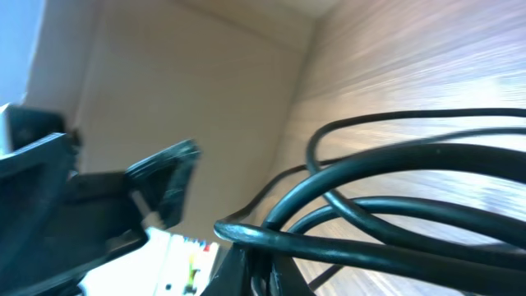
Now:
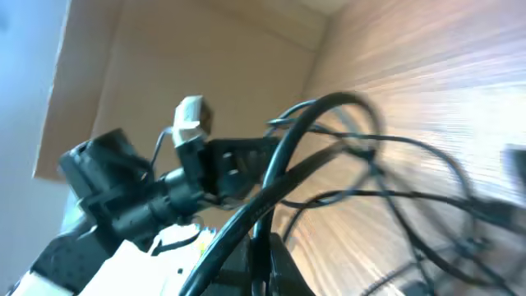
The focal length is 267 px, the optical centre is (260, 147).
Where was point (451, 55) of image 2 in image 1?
[456, 46]
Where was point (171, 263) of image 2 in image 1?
[160, 275]
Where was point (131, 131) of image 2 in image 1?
[115, 139]
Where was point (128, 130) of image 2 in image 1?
[112, 138]
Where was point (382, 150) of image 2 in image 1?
hidden
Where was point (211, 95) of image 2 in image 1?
[200, 100]
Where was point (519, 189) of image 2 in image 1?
out of view
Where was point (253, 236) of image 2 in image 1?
moved
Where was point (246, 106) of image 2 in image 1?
[236, 110]
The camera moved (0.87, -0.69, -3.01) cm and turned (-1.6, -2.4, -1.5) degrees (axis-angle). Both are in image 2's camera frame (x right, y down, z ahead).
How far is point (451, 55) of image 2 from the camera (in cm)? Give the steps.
In image 1: (456, 46)
Lens distortion: small
Without the rotation = (456, 46) rotated by (1.6, 2.4, 1.5) degrees = (479, 39)
Parallax in x = 479 - 451 = 28 px
Pixels from centre = 479 - 260 = 219 px
Depth = (focal length * move right - pixels from centre * move ahead) / parallax = (267 * 0.87 - 219 * (-3.01)) / 28 = (232.29 - (-659.19)) / 28 = 891.48 / 28 = 31.8 cm
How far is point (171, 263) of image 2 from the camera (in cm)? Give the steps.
In image 1: (160, 275)
Lens distortion: small
Without the rotation = (160, 275) rotated by (1.6, 2.4, 1.5) degrees = (171, 262)
Parallax in y = 262 - 263 = -1 px, too small to triangulate
Estimated depth ~ 198.9 cm
